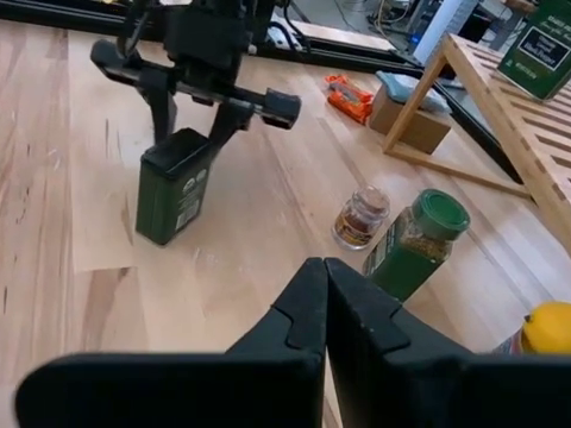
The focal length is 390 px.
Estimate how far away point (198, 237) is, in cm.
34.0
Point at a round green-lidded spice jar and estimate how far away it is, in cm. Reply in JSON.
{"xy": [412, 251], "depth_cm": 30.8}
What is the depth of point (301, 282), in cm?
8.7
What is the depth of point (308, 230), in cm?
39.1
